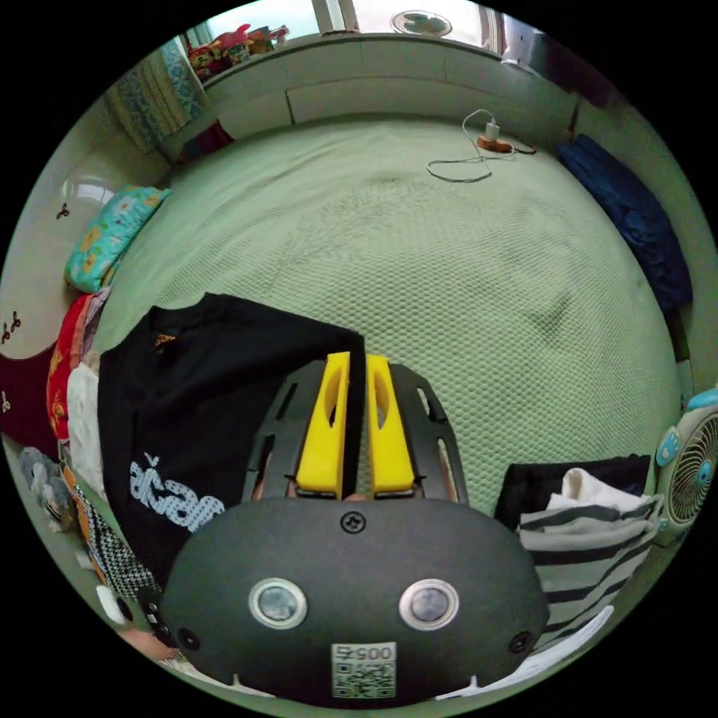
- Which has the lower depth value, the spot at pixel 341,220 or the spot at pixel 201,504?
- the spot at pixel 201,504
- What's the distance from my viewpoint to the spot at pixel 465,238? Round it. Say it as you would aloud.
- twenty-four centimetres
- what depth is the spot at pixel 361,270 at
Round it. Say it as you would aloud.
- twenty-three centimetres
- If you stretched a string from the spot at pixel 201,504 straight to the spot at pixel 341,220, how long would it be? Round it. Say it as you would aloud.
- forty-four centimetres
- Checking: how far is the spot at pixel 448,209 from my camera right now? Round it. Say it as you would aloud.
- twenty-six centimetres
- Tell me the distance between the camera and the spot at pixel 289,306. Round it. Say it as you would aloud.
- twenty-three centimetres
